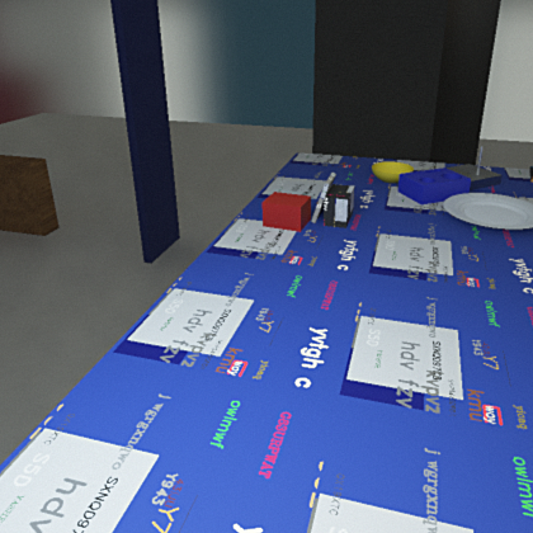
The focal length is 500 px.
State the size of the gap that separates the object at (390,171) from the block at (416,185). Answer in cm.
2.6
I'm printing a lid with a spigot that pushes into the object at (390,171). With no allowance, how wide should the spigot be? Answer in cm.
8.7
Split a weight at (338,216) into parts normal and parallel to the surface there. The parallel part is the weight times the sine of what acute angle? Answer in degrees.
90
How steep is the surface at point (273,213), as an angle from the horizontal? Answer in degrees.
90
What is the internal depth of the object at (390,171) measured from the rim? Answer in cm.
2.3
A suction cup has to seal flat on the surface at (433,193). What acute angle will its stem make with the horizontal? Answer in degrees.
0
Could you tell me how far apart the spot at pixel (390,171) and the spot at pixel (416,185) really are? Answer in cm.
16.7
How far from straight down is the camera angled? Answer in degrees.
62
